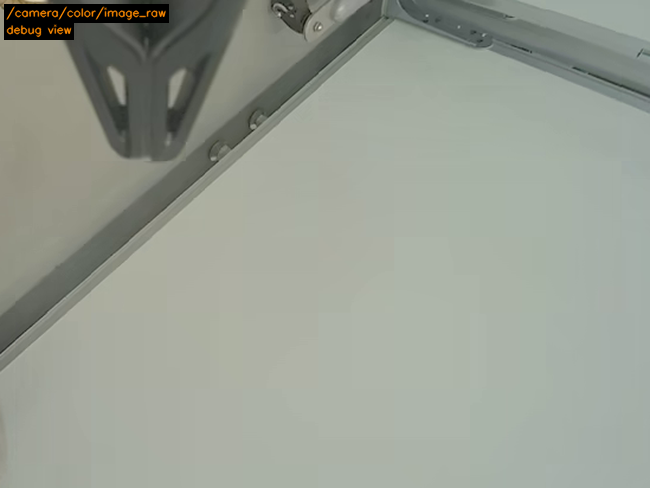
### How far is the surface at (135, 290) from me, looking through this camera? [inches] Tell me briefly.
Maybe 28.9 inches.

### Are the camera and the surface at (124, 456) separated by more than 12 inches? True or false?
true

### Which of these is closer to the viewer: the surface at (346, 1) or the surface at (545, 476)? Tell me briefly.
Closer: the surface at (545, 476)

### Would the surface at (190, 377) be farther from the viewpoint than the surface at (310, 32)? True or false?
false

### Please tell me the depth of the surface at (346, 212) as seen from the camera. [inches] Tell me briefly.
Maybe 31.9 inches.

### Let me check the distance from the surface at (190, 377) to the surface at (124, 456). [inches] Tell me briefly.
Around 4.4 inches, point to point.

